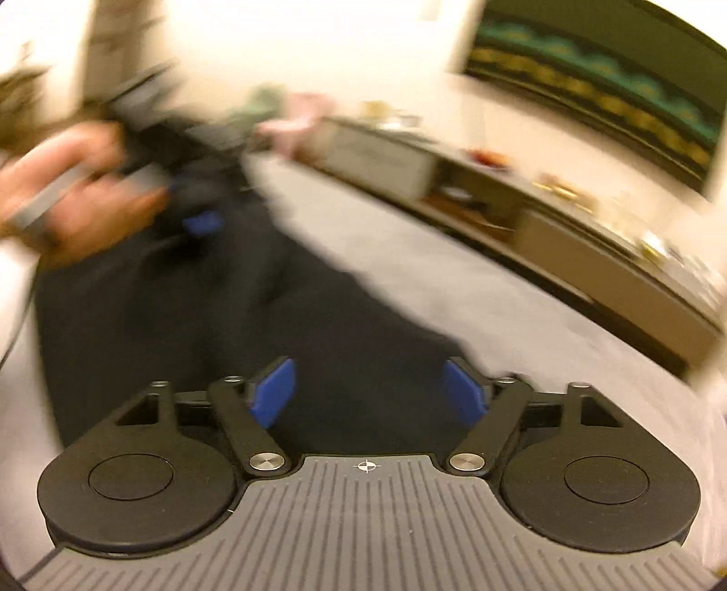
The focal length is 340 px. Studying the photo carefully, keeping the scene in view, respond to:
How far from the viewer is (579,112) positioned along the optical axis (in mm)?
1185

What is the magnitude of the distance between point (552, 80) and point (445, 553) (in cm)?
178.2

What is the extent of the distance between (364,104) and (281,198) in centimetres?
175.0

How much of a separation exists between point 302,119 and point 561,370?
242.8 cm

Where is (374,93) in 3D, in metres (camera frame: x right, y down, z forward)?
(0.030, -1.301, 1.850)

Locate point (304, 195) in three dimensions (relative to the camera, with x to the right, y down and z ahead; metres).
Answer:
(-0.118, -0.189, 0.583)

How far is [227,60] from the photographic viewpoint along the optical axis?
7.418 feet

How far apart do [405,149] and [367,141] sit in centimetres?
22.9

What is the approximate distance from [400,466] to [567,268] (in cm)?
150.5

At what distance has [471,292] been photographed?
1.466ft

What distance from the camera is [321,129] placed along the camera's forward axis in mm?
2172

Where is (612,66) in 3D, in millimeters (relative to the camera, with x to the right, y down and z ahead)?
(1104, -1068, 953)

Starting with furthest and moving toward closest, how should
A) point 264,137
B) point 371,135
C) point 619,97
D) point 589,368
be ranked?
point 264,137 → point 371,135 → point 619,97 → point 589,368

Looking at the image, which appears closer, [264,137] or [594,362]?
[594,362]

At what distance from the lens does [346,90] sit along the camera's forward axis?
194.1 centimetres

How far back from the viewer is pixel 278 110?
90.23 inches

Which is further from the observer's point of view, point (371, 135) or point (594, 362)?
point (371, 135)

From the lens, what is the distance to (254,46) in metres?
2.08

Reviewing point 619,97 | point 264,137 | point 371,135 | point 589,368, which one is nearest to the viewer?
point 589,368

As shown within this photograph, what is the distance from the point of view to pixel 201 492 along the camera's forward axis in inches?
1.95

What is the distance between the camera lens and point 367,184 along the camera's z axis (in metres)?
1.71

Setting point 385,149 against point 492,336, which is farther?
point 385,149

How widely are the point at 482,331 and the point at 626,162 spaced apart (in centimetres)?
156.6
